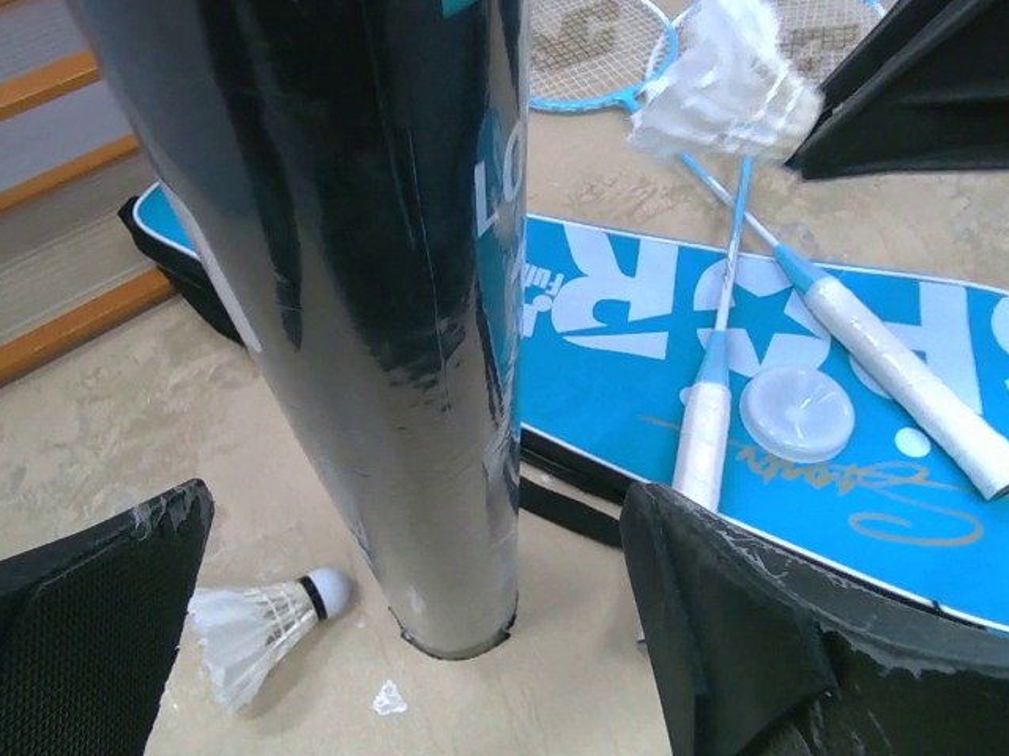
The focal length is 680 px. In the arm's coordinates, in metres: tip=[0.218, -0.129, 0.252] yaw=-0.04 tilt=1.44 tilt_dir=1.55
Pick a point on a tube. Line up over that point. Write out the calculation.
Tube: at (328, 114)
Spot straight below the gripper: (485, 701)
Offset right in the picture ≈ -0.003 m
Offset up in the picture ≈ 0.013 m
Picture right, in the arm's axes = (cos(yaw), sin(yaw)) = (cos(-0.04), sin(-0.04)) = (0.999, -0.040)
Picture up, in the arm's axes = (-sin(yaw), cos(yaw)) = (0.040, 0.999)
Move = offset right × picture right + offset up × picture up = -0.003 × (0.999, -0.040) + 0.013 × (0.040, 0.999) = (-0.002, 0.013) m
Target = tip + move = (0.218, -0.129) + (-0.002, 0.013) = (0.216, -0.116) m
Distance to move = √((-0.002)² + 0.013²) = 0.013 m
Lined up before moving (within 0.02 m)? 0.013 < 0.02, so yes
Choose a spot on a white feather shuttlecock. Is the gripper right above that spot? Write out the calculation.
White feather shuttlecock: at (732, 103)
Spot straight below the gripper: (485, 701)
Offset right in the picture ≈ 0.099 m
Offset up in the picture ≈ 0.148 m
Picture right, in the arm's axes = (cos(yaw), sin(yaw)) = (cos(-0.04), sin(-0.04)) = (0.999, -0.040)
Picture up, in the arm's axes = (-sin(yaw), cos(yaw)) = (0.040, 0.999)
Move = offset right × picture right + offset up × picture up = 0.099 × (0.999, -0.040) + 0.148 × (0.040, 0.999) = (0.105, 0.144) m
Target = tip + move = (0.218, -0.129) + (0.105, 0.144) = (0.323, 0.015) m
Distance to move = √(0.105² + 0.144²) = 0.178 m
Lined up (within 0.02 m)? 0.178 ≥ 0.02, so no
